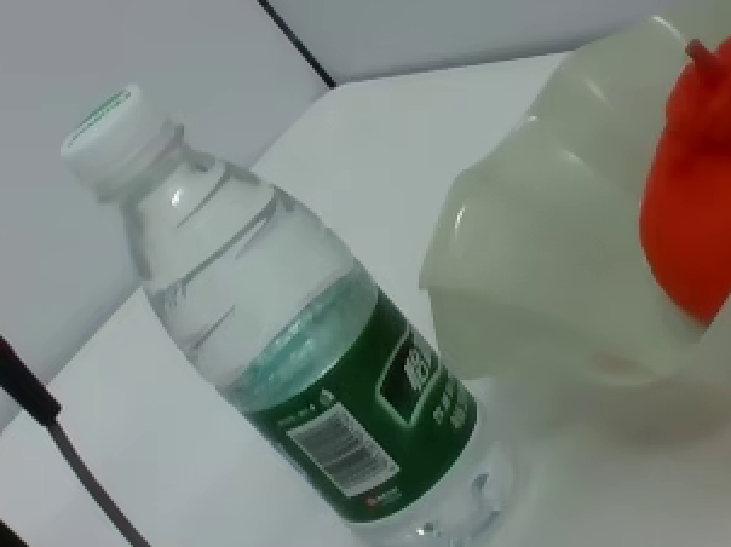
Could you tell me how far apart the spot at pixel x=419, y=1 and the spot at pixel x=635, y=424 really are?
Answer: The spot at pixel x=419, y=1 and the spot at pixel x=635, y=424 sit about 39.3 cm from each other.
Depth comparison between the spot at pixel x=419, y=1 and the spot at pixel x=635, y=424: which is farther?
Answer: Between the spot at pixel x=419, y=1 and the spot at pixel x=635, y=424, the one lying at greater depth is the spot at pixel x=419, y=1.
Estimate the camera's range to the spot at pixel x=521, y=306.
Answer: The camera is separated from the spot at pixel x=521, y=306 by 48.6 cm.
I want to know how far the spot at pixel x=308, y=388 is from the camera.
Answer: The range from the camera to the spot at pixel x=308, y=388 is 43.6 cm.
